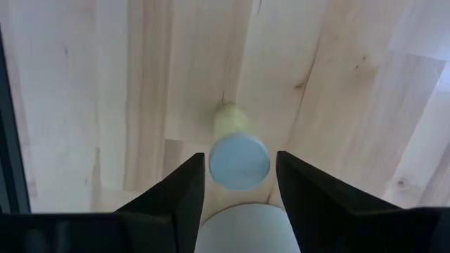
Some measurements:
Relative to the jaws, the side-to-side position of the small bottle at pixel (239, 162) is 0.4 centimeters to the left.
